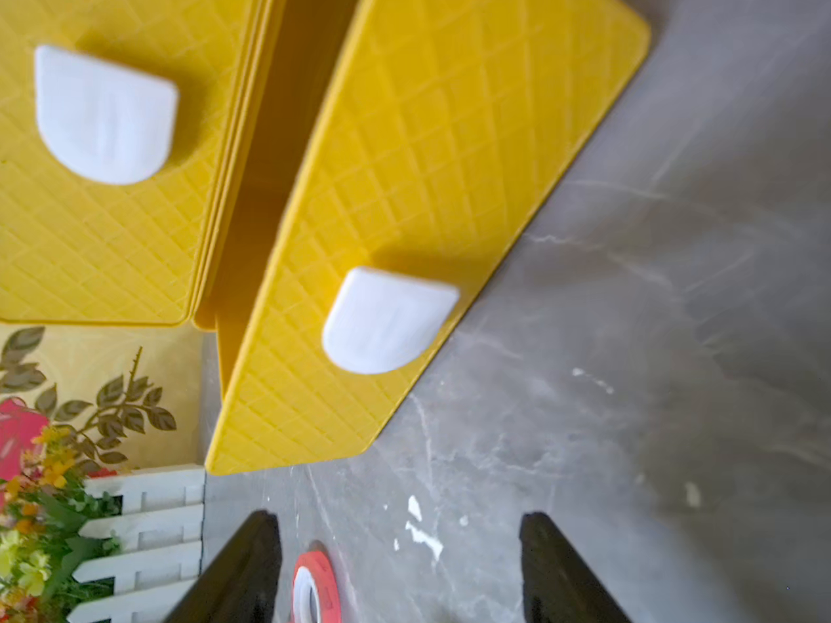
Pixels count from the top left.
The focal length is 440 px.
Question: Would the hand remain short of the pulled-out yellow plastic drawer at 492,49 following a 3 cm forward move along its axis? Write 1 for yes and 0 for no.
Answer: 1

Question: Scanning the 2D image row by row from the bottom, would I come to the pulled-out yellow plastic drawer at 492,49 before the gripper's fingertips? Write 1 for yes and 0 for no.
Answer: 0

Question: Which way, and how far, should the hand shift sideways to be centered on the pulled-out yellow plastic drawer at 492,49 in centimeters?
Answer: right by 2.1

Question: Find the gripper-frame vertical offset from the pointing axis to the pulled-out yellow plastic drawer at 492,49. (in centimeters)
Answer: up by 8.7

